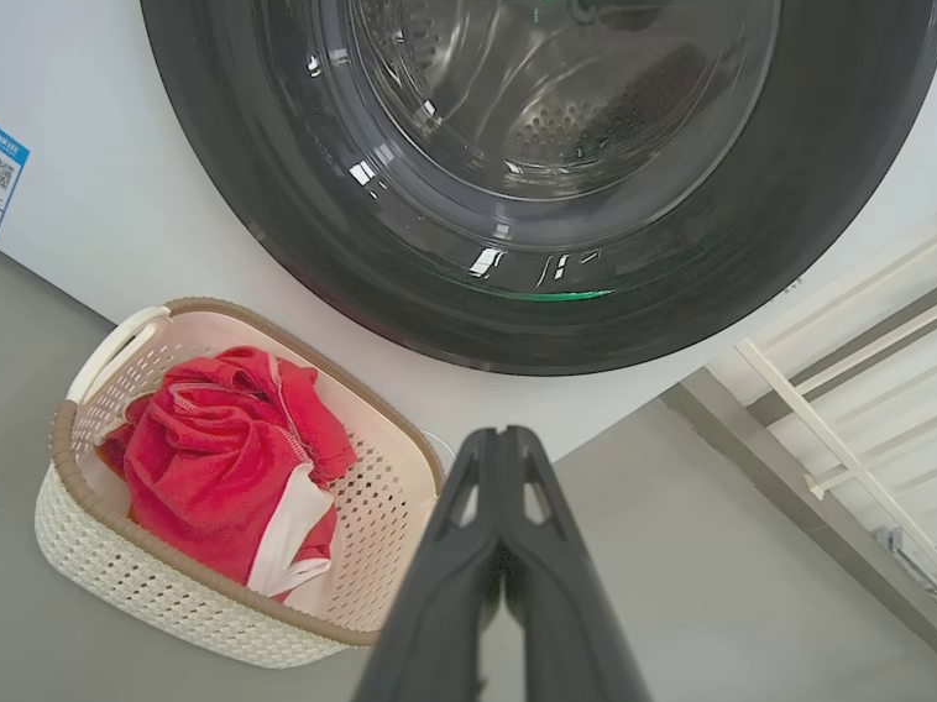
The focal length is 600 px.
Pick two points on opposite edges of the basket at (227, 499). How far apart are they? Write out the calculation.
Real span: about 25.0 cm
Edge pixels: (167, 632), (299, 342)
Apparent span = sqrt((299 - 167)^2 + (632 - 342)^2) = 319 px
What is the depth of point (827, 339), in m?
1.65
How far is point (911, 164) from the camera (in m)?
0.42
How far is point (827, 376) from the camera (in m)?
1.68
